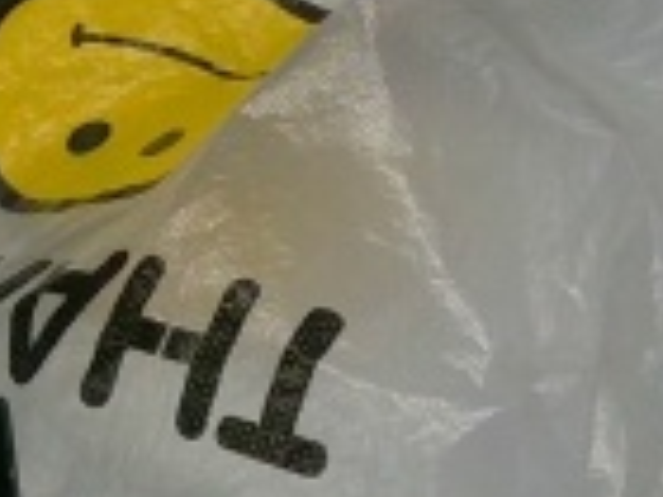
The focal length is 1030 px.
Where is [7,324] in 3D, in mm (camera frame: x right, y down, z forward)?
(-57, 14, 186)

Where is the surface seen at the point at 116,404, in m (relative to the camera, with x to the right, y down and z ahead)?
(-0.034, 0.025, 0.166)

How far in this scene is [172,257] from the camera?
17.5 cm

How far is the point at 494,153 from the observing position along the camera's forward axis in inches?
6.93

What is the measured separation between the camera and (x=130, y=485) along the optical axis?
0.164 meters

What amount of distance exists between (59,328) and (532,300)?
3.14 inches

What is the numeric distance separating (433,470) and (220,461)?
33mm

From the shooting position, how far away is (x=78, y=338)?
17.4 centimetres

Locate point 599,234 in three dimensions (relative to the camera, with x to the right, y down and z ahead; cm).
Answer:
(4.2, -0.2, 16.0)

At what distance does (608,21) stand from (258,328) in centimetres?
11.6

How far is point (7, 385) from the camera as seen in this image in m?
0.180

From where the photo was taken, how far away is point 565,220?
163 millimetres

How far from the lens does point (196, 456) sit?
158 mm

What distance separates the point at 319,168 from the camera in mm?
184

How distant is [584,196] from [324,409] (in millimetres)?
54

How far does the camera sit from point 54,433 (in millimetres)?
172
